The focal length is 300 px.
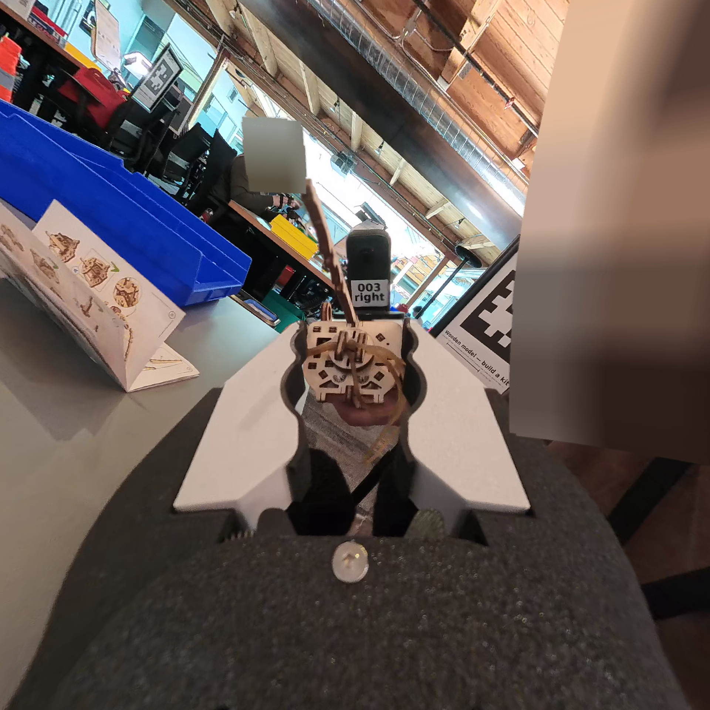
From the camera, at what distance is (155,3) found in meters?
4.750

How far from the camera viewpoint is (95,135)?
83.94 inches

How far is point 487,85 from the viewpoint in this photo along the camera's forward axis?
3.326 metres

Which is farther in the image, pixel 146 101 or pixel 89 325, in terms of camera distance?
pixel 146 101

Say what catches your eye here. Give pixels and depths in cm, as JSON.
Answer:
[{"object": "blue bin", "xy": [115, 215], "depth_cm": 37.4}, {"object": "small wooden model", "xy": [351, 363], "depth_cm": 13.7}, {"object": "folded instruction booklet", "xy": [96, 299], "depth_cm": 21.3}]

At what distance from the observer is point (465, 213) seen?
4.031 meters

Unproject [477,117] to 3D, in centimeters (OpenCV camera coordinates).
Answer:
(145.6, -282.2, 353.8)

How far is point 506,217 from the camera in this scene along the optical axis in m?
3.903

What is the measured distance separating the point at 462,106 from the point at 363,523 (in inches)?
181.07

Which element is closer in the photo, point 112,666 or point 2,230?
point 112,666

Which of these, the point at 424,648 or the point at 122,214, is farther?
the point at 122,214

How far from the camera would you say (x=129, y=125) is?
2332mm

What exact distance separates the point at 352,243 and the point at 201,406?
0.246m

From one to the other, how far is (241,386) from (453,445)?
6.5 centimetres

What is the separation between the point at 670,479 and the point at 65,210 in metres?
0.514

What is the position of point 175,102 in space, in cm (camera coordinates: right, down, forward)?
(-148.2, -208.4, 246.3)

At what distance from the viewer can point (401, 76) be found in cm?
305.9

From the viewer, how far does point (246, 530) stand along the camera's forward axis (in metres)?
0.065
